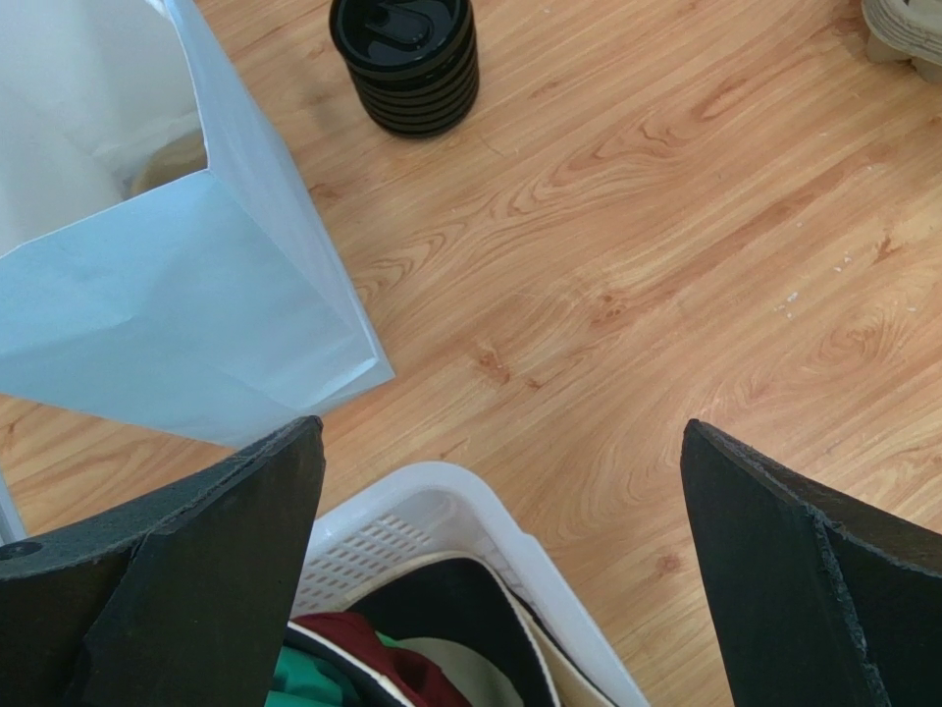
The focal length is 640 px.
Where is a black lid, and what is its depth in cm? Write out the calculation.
Pixel: (397, 35)
Endpoints: (333, 39), (456, 39)
Apparent span = 456 - 333 = 123 px
True span ~ 8.0 cm
Depth = focal length * true span / apparent span = 640 * 8.0 / 123 = 41.6 cm
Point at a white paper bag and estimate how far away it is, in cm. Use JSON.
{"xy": [153, 310], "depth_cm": 22.4}
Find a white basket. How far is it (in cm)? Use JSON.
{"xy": [428, 512], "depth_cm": 34.2}
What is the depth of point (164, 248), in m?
0.20
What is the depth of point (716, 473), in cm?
12.5
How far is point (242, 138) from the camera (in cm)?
24.8
